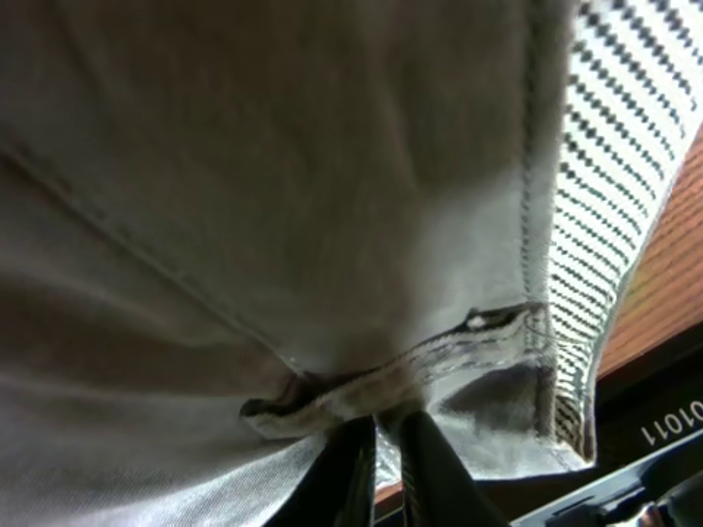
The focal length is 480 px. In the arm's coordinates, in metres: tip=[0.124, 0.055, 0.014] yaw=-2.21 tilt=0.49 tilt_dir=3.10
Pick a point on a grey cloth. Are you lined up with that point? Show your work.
Grey cloth: pixel (242, 198)
Going straight down, the gripper lands at: (379, 415)
Offset right in the picture: about -0.017 m
Offset up in the picture: about 0.046 m
Picture right, in the arm's axes = (cos(yaw), sin(yaw)) = (cos(-2.21), sin(-2.21)) = (-0.597, -0.803)
Picture up, in the arm's axes = (-sin(yaw), cos(yaw)) = (0.803, -0.597)
Move = offset right * picture right + offset up * picture up = -0.017 * (-0.597, -0.803) + 0.046 * (0.803, -0.597) = (0.047, -0.014) m
New position = tip + move = (0.124, 0.055) + (0.047, -0.014) = (0.171, 0.041) m
Distance to move = sqrt(0.047^2 + (-0.014)^2) = 0.049 m
Lined up (within 0.02 m)? 0.049 >= 0.02, so no
